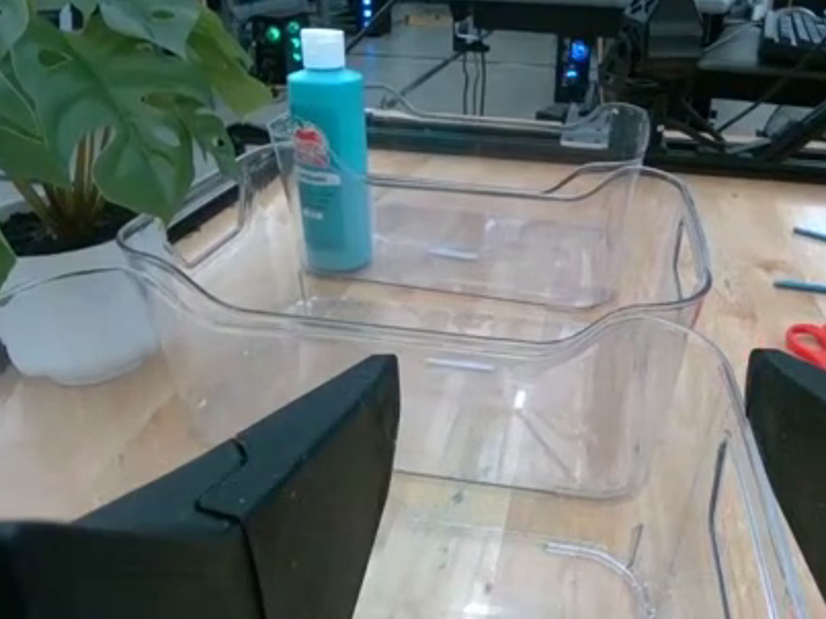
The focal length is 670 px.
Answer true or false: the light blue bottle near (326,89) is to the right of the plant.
True.

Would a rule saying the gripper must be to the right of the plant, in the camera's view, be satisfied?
Yes.

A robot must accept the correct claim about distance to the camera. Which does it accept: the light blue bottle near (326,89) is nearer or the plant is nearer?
The plant is nearer.

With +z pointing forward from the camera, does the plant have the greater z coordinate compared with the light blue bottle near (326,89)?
No.

